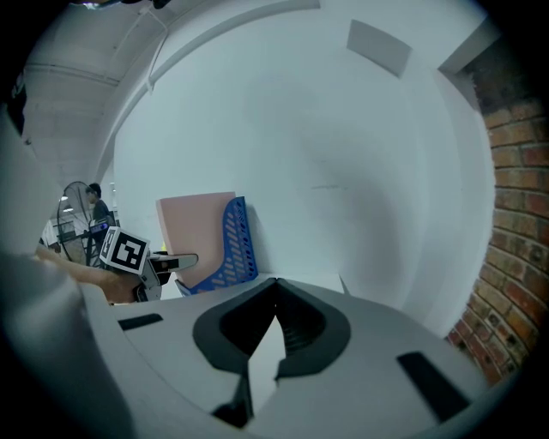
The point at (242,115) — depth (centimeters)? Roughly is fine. Maybe 39 centimetres.
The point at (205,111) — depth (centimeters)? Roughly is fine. Maybe 42 centimetres.
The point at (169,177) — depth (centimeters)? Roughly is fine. Maybe 54 centimetres.
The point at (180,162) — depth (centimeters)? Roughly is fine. Maybe 50 centimetres.
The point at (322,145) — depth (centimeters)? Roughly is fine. Maybe 35 centimetres.
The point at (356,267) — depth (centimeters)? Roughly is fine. Maybe 40 centimetres.
